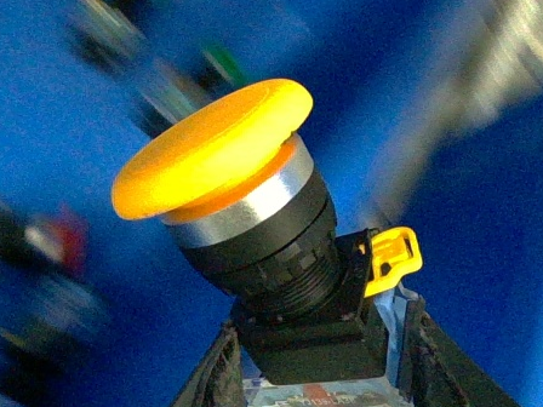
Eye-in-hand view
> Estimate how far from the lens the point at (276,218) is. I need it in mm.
The point at (276,218) is at a depth of 79mm.
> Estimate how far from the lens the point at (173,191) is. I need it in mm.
The point at (173,191) is at a depth of 76mm.
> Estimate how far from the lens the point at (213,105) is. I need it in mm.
The point at (213,105) is at a depth of 96mm.
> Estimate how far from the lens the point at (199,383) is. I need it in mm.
The point at (199,383) is at a depth of 78mm.
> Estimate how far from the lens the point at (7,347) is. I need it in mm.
The point at (7,347) is at a depth of 221mm.
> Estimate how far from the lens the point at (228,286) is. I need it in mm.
The point at (228,286) is at a depth of 86mm.
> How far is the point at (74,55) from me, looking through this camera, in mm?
From the lens, the point at (74,55) is about 320mm away.
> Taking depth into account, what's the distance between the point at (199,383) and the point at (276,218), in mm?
The real-world distance between the point at (199,383) and the point at (276,218) is approximately 30mm.
